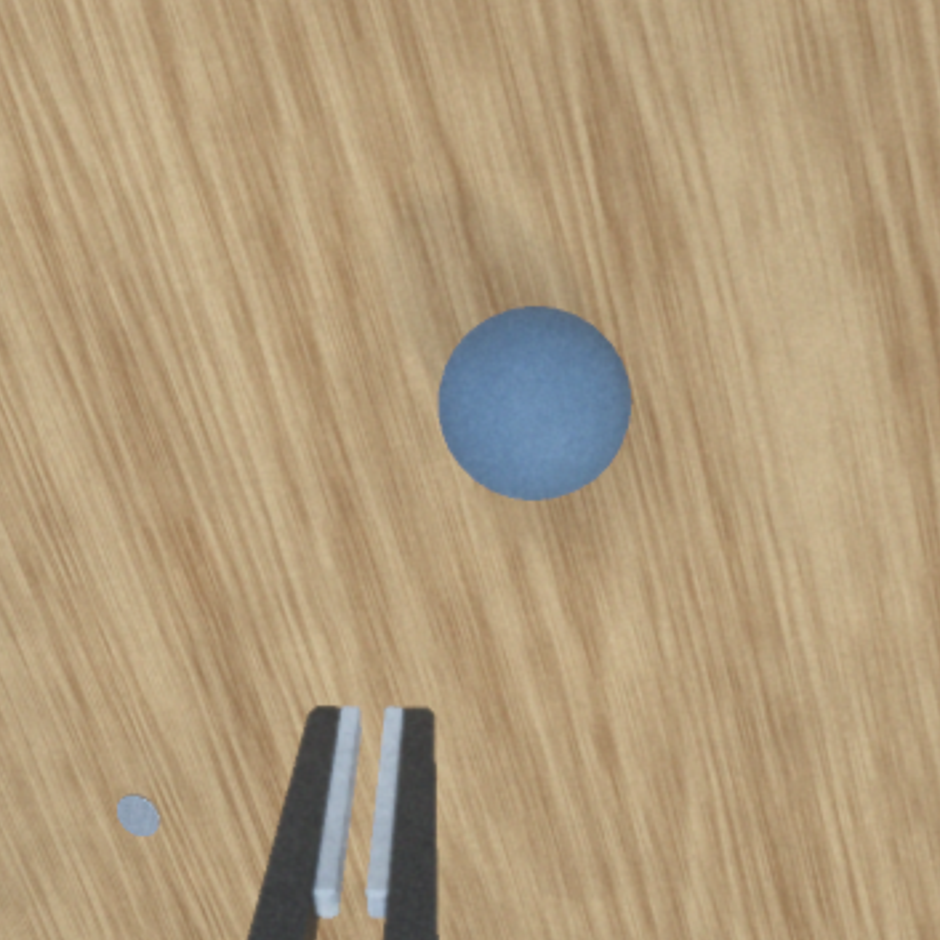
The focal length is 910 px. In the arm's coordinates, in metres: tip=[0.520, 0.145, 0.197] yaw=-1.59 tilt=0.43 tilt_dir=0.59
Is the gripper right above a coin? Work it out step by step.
Coin: at (139, 816)
Going straight down, the gripper lands at: (569, 434)
Gap right in the image ≈ -0.182 m
Gap up in the image ≈ -0.192 m
Image right, in the arm's axes = (cos(yaw), sin(yaw)) = (cos(-1.59), sin(-1.59)) = (-0.019, -1.000)
Image up, in the arm's axes = (-sin(yaw), cos(yaw)) = (1.000, -0.019)
Move = gap right × image right + gap up × image up = -0.182 × (-0.019, -1.000) + (-0.192) × (1.000, -0.019) = (-0.189, 0.186) m
Target = tip + move = (0.520, 0.145) + (-0.189, 0.186) = (0.331, 0.331) m
Length of the move = √((-0.189)² + 0.186²) = 0.265 m
Lined up (within 0.02 m)? 0.265 ≥ 0.02, so no
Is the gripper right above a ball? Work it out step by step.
Ball: at (533, 403)
Going straight down, the gripper lands at: (569, 434)
Gap right in the image ≈ -0.009 m
Gap up in the image ≈ 0.009 m
Image right, in the arm's axes = (cos(yaw), sin(yaw)) = (cos(-1.59), sin(-1.59)) = (-0.019, -1.000)
Image up, in the arm's axes = (-sin(yaw), cos(yaw)) = (1.000, -0.019)
Move = gap right × image right + gap up × image up = -0.009 × (-0.019, -1.000) + 0.009 × (1.000, -0.019) = (0.009, 0.009) m
Target = tip + move = (0.520, 0.145) + (0.009, 0.009) = (0.529, 0.154) m
Length of the move = √(0.009² + 0.009²) = 0.013 m
Lined up (within 0.02 m)? 0.013 < 0.02, so yes
